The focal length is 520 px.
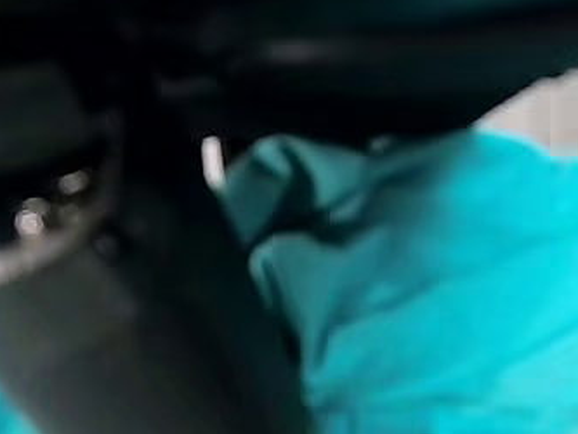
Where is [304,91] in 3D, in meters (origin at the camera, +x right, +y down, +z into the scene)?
(0.002, -0.018, 0.078)

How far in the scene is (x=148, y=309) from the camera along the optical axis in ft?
0.21

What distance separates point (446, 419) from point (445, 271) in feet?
0.11

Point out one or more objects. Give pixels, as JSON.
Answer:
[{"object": "teal cloth", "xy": [556, 311]}]

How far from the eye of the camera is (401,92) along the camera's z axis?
0.08 m

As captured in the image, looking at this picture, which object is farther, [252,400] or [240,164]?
[240,164]

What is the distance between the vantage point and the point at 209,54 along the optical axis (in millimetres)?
69

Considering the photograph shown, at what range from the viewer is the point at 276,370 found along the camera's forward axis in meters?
0.08

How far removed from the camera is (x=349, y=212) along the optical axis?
112 mm

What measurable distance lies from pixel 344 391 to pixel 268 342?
3.8 cm

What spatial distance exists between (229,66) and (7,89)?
0.084ft

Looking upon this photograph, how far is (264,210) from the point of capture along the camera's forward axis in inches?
4.51

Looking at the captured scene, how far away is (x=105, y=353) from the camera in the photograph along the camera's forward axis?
6.6 cm

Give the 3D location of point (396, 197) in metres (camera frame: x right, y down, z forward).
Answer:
(0.024, -0.004, 0.114)

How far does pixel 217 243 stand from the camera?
7.0cm

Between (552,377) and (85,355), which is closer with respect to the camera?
(85,355)
